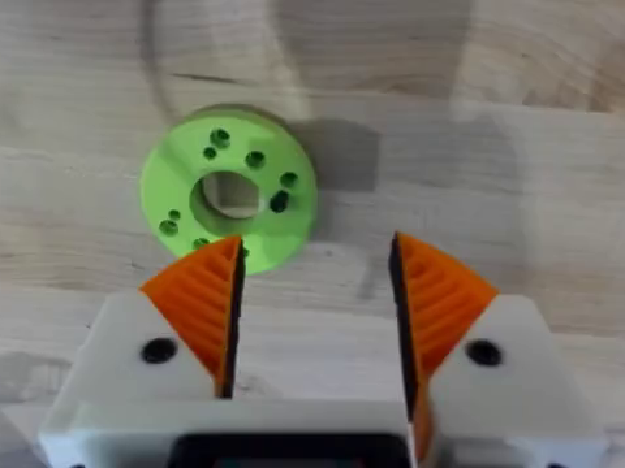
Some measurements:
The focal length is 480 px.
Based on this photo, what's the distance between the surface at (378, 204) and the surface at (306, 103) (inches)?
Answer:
approx. 2.6 in
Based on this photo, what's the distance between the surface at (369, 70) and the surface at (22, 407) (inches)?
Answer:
approx. 13.4 in
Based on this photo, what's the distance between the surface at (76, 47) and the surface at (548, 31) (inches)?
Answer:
approx. 8.6 in
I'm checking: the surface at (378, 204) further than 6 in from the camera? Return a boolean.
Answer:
true
